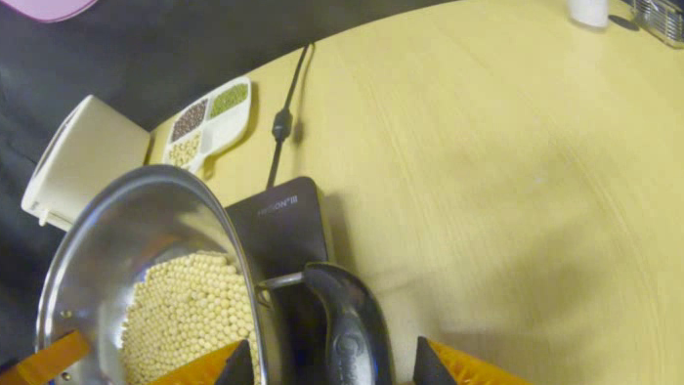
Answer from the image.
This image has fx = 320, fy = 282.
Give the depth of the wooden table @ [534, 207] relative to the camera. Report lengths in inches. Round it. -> 8 inches
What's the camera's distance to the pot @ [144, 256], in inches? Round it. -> 9 inches
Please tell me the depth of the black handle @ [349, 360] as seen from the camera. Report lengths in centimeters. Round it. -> 9 centimeters
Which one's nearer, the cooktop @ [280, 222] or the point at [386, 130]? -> the cooktop @ [280, 222]
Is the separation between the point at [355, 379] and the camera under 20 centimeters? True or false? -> true
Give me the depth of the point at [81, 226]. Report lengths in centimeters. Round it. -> 22 centimeters
